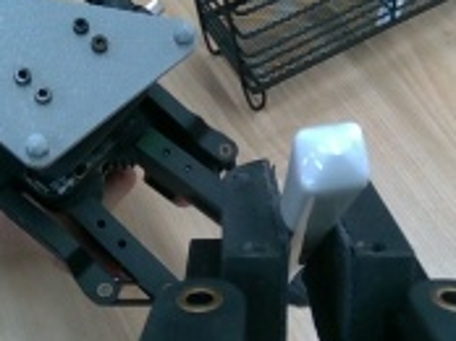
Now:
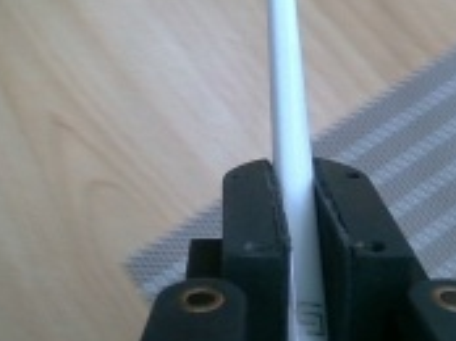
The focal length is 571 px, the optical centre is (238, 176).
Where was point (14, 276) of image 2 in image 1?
out of view
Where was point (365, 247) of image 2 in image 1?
on the gripper
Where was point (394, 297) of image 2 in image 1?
on the gripper
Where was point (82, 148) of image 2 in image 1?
out of view
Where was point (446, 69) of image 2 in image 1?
out of view
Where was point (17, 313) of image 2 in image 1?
out of view
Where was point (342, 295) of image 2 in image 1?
on the gripper
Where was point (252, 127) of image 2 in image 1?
out of view
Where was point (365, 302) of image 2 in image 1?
on the gripper
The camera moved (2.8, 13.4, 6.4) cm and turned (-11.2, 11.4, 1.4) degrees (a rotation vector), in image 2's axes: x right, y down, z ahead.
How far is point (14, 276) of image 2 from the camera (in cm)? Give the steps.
In image 1: out of view, so can't triangulate
Depth ~ 18.8 cm
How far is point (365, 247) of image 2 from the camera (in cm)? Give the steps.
In image 1: it moves with the camera, so can't triangulate
Depth ~ 7.9 cm
